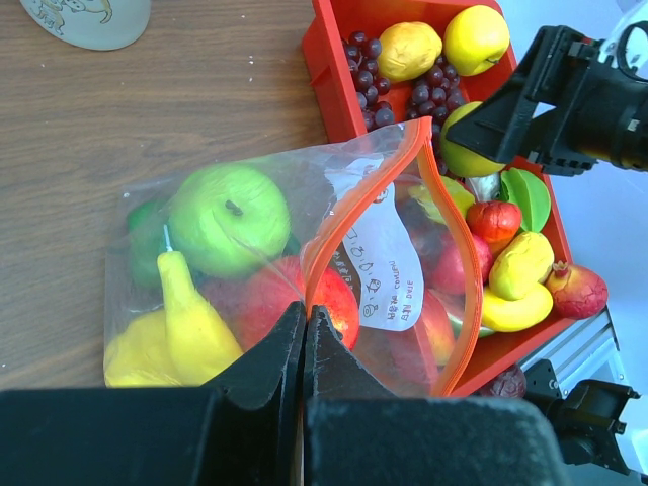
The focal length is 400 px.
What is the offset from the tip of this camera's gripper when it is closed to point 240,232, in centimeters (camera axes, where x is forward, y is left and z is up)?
(8.3, 4.5, 3.3)

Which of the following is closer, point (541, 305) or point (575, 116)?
point (575, 116)

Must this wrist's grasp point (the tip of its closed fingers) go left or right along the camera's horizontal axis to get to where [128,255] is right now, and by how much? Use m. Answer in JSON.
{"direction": "left", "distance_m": 0.150}

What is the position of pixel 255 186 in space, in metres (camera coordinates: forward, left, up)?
(0.243, 0.046, 0.037)

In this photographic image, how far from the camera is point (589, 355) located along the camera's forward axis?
64.2cm

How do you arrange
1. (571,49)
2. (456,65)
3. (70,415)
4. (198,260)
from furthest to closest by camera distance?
(456,65) → (571,49) → (198,260) → (70,415)

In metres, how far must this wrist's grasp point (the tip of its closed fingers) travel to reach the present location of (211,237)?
0.109

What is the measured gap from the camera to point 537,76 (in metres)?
0.282

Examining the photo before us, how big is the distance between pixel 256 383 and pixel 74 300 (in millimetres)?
303

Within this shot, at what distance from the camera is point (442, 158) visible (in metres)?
0.409

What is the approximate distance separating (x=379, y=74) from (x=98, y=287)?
37.9cm

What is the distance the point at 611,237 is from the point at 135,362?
0.712 meters

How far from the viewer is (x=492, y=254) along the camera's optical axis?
457 millimetres

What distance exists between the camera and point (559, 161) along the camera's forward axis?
31.7cm

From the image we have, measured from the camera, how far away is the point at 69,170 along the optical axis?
32.1cm

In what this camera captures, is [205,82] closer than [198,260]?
No

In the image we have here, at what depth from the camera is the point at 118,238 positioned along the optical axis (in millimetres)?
327

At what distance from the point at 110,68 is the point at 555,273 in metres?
0.529

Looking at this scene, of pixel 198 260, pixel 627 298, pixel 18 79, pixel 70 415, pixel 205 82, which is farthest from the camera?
pixel 627 298

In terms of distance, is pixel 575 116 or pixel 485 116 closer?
pixel 575 116

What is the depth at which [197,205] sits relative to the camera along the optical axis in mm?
240

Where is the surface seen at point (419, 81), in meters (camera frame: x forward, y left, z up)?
(0.491, -0.111, 0.206)

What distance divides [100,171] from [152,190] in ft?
0.144

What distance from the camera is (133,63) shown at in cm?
35.6

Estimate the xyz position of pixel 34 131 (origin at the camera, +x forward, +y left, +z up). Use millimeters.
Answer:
(313, 237, 92)

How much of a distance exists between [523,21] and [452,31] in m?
0.265

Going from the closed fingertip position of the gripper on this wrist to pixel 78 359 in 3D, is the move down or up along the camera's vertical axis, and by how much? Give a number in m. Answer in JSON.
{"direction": "down", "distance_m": 0.065}
